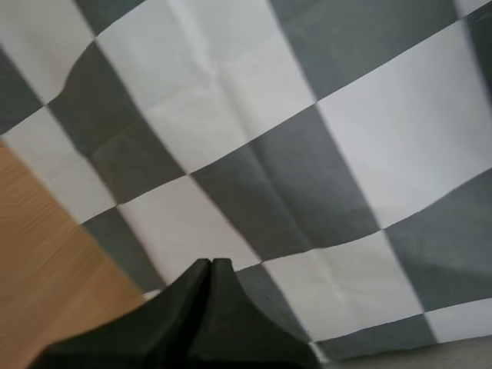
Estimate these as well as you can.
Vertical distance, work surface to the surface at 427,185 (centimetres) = 46
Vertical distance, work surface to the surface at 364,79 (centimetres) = 44
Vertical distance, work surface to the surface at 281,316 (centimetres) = 22
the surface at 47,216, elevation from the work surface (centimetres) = 0
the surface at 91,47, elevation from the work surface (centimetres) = 22
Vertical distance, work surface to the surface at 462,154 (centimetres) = 50
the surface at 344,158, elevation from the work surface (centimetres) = 39
